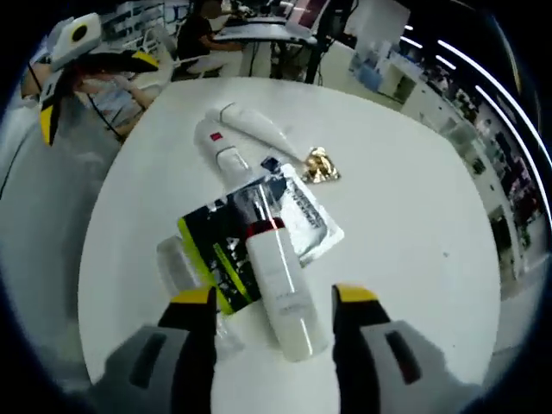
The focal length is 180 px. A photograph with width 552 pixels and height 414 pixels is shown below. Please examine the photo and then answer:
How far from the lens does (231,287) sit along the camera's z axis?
0.524 ft

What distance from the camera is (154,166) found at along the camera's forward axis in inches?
8.59

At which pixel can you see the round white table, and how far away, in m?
(414, 224), 0.232 m

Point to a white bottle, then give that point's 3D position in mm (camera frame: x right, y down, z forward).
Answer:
(281,289), at (6, 66, 132)

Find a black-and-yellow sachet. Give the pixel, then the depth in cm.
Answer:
(216, 250), 17.5 cm

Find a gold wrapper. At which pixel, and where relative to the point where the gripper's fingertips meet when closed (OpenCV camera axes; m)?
[317,164], offset (0.052, -0.116, 0.127)

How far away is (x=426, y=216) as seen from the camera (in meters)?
0.25

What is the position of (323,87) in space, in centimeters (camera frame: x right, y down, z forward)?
(13.7, -33.5, 41.8)

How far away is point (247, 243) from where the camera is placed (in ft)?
0.50

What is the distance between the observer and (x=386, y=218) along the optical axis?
0.750ft

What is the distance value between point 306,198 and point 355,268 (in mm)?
105

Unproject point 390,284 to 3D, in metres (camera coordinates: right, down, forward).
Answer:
(0.148, 0.100, 0.181)

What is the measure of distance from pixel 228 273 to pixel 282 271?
60 millimetres

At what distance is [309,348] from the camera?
0.11 m

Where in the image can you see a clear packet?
[310, 220]

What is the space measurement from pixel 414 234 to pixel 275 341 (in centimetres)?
25.3

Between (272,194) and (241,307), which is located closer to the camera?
(241,307)

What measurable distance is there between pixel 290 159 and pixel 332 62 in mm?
2465

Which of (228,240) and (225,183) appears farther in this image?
(225,183)

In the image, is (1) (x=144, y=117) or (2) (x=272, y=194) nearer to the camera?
(2) (x=272, y=194)

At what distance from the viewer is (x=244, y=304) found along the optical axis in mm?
153

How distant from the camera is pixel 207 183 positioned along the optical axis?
21.6 cm
